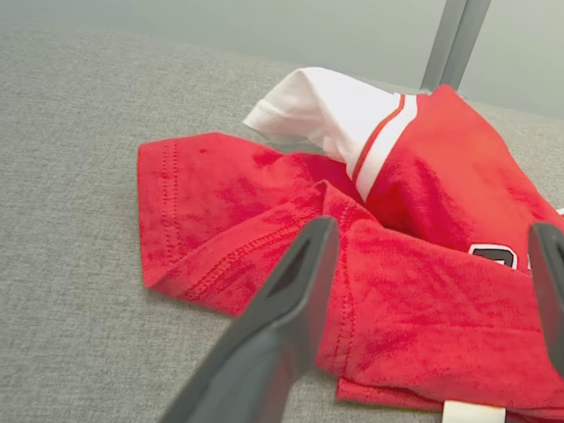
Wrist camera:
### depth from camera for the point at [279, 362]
approx. 8.1 centimeters

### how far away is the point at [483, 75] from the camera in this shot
approx. 71.2 centimeters

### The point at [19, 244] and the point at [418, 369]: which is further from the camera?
the point at [19, 244]

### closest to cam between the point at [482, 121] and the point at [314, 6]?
the point at [482, 121]

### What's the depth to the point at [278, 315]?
approx. 8.5 centimeters

